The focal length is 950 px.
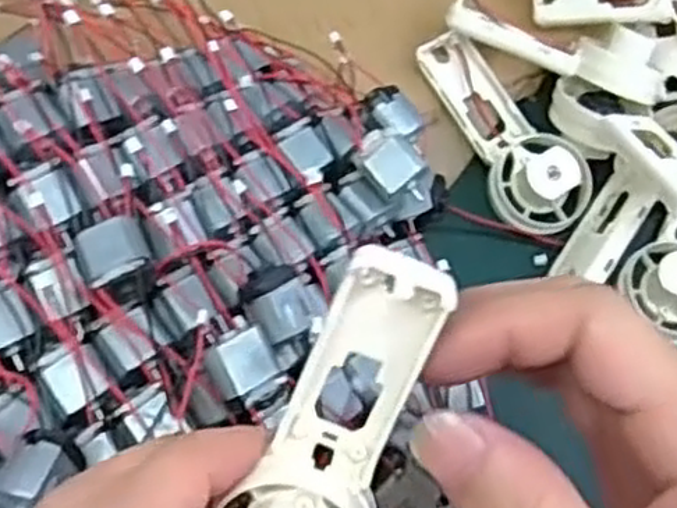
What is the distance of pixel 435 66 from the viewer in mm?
392

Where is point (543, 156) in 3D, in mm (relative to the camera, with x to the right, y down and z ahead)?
(81, -39, 370)

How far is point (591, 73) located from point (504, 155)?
4.9 centimetres

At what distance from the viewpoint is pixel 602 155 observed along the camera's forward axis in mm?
380

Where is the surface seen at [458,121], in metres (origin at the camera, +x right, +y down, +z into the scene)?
(0.050, -0.055, 0.390)

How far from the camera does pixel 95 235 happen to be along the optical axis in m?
0.282

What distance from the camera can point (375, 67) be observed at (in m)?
0.397

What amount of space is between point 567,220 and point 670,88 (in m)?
0.079

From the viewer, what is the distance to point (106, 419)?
281 millimetres

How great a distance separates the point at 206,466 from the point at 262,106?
7.02 inches

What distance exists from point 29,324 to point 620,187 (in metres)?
0.229

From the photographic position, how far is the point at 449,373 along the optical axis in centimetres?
22.3

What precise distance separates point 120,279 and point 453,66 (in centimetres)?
18.4

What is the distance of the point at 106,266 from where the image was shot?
0.277m

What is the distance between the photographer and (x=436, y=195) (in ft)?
1.238

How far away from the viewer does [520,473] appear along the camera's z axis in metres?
0.207

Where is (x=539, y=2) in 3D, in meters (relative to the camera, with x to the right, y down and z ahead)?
(0.087, -0.109, 0.400)
